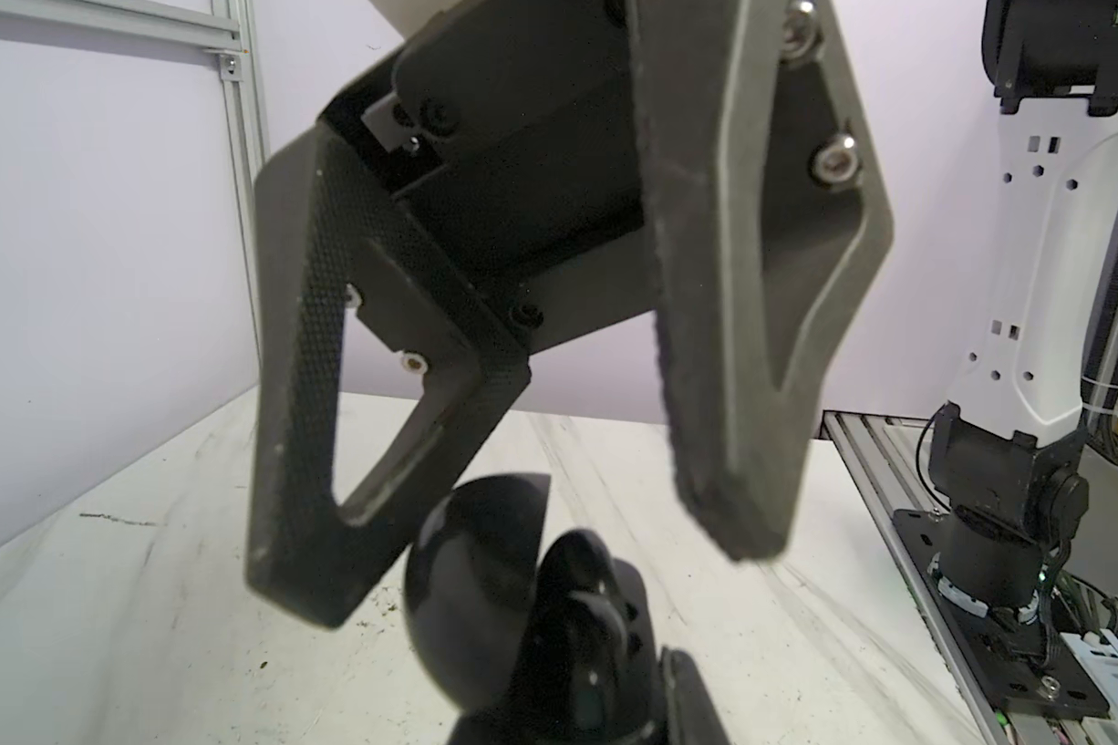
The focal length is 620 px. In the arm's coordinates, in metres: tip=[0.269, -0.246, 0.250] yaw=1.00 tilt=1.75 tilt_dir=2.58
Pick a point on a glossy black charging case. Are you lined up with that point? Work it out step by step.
Glossy black charging case: at (584, 654)
Spot straight below the gripper: (592, 687)
Error right in the image ≈ -0.001 m
Error up in the image ≈ -0.013 m (measured in the arm's xy plane; from this camera angle, the point appears above the landing spot)
Image right, in the arm's axes = (cos(yaw), sin(yaw)) = (cos(1.00), sin(1.00)) = (0.540, 0.841)
Image up, in the arm's axes = (-sin(yaw), cos(yaw)) = (-0.841, 0.540)
Move = error right × image right + error up × image up = -0.001 × (0.540, 0.841) + (-0.013) × (-0.841, 0.540) = (0.010, -0.008) m
Target = tip + move = (0.269, -0.246) + (0.010, -0.008) = (0.279, -0.254) m
Distance to move = √(0.010² + (-0.008)²) = 0.013 m
Lined up (within 0.02 m)? 0.013 < 0.02, so yes
